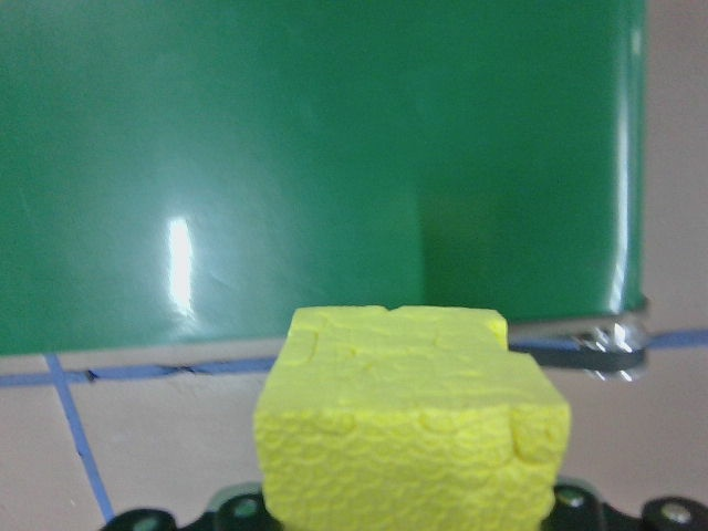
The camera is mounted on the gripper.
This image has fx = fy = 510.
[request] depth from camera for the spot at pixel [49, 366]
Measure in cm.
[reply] 33.9
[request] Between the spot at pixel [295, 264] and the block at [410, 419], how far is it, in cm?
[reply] 11.5
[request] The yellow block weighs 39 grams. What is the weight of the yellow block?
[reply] The yellow block weighs 39 grams.
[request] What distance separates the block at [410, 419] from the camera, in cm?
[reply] 9.9
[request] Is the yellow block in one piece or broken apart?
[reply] In one piece
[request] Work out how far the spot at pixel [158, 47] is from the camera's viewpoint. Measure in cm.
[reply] 18.9
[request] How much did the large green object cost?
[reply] I can't tell its price from the photo.
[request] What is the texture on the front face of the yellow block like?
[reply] It is bumpy, with a pattern of irregular, crack-like creases.
